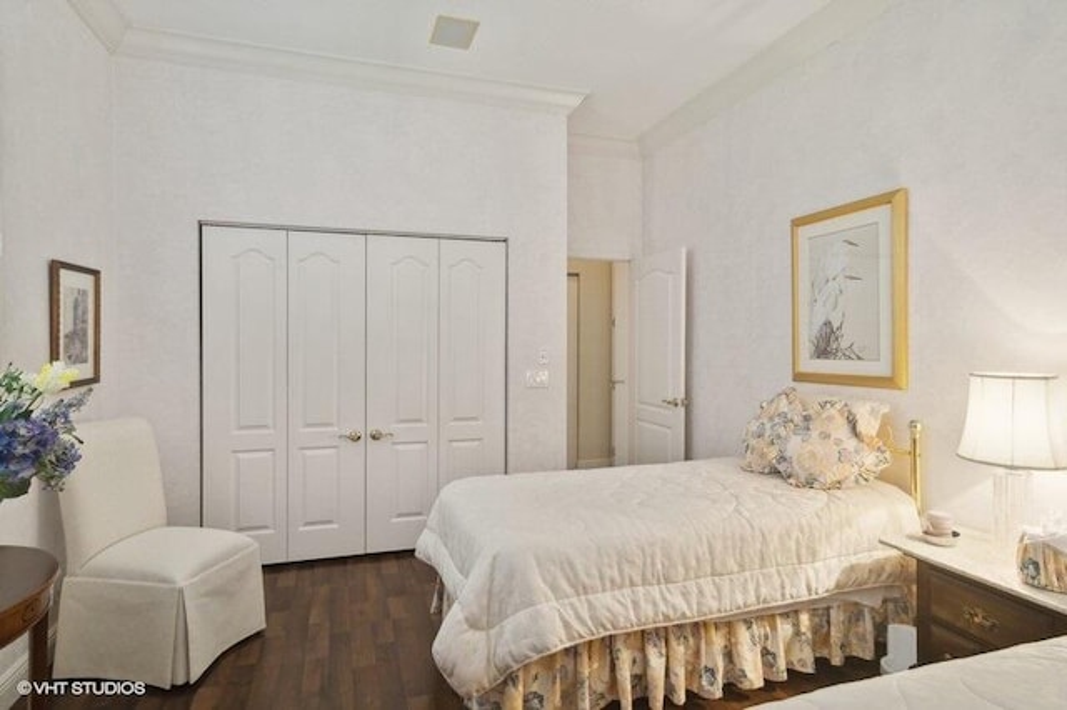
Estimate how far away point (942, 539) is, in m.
2.182
